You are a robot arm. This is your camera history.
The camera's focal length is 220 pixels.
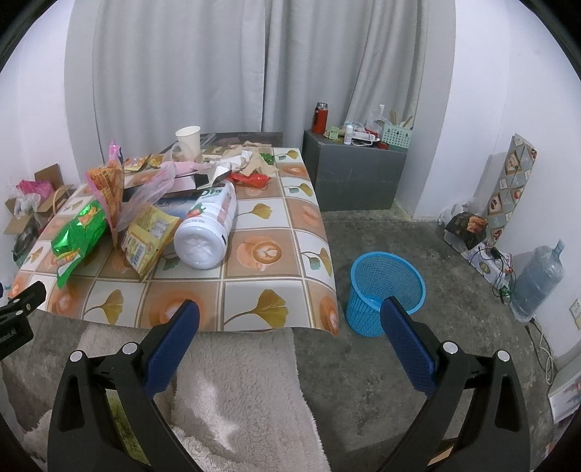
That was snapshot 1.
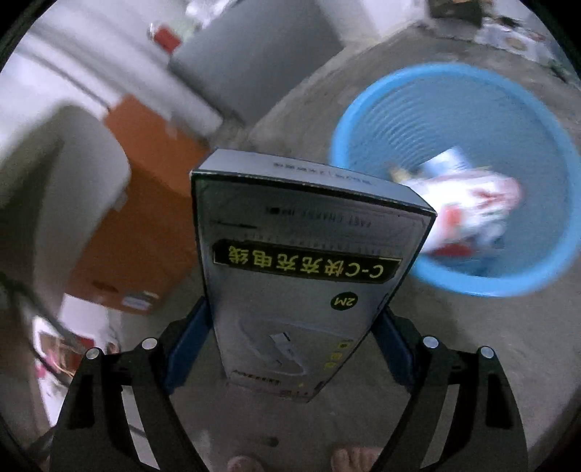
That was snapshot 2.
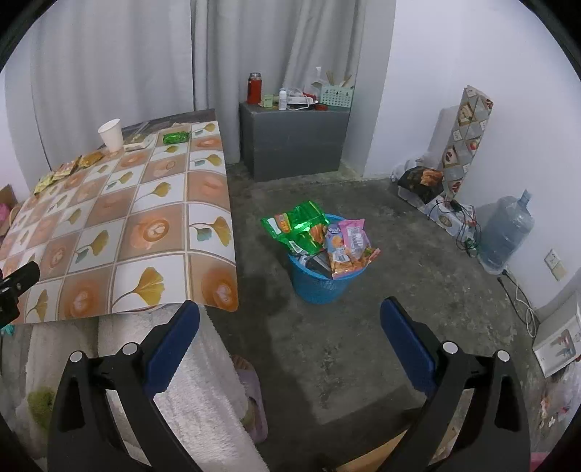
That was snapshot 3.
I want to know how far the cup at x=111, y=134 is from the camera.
From the look of it, the cup at x=111, y=134 is 420mm from the camera.
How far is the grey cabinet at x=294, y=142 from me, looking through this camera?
The grey cabinet at x=294, y=142 sits 1114mm from the camera.
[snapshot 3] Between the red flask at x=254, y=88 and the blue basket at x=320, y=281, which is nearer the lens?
Of the two, the blue basket at x=320, y=281 and the red flask at x=254, y=88, the one nearest the camera is the blue basket.
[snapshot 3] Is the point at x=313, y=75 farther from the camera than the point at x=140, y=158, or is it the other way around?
Between the point at x=140, y=158 and the point at x=313, y=75, the one that lies farther from the camera is the point at x=313, y=75.
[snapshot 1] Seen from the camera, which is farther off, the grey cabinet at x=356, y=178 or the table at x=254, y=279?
Of the grey cabinet at x=356, y=178 and the table at x=254, y=279, the one with the larger depth is the grey cabinet.
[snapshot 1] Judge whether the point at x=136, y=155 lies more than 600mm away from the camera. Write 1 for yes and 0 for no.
1
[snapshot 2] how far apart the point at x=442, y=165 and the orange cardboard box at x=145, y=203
As the crow flies, the point at x=442, y=165 to the orange cardboard box at x=145, y=203 is 521mm.
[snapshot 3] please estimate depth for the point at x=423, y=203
The image puts the point at x=423, y=203 at a depth of 1104mm.
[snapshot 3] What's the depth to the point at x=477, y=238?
The depth at the point at x=477, y=238 is 931mm.
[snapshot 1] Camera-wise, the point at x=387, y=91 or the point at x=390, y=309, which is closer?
In the comparison between the point at x=387, y=91 and the point at x=390, y=309, the closer to the camera is the point at x=390, y=309.
